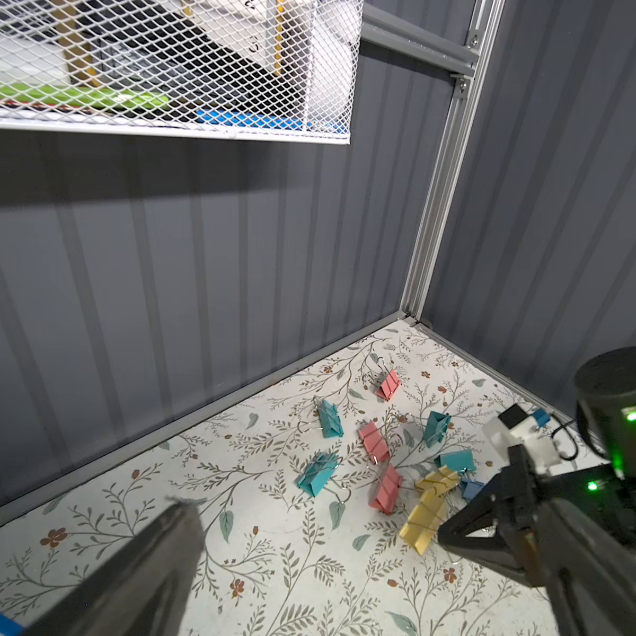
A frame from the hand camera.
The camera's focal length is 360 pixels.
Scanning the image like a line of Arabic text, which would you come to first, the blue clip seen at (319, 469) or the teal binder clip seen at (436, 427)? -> the teal binder clip
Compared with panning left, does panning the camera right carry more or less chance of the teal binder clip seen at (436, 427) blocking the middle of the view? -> more
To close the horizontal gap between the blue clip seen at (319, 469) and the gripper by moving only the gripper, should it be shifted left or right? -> left
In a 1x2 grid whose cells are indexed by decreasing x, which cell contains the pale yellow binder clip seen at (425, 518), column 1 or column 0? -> column 0
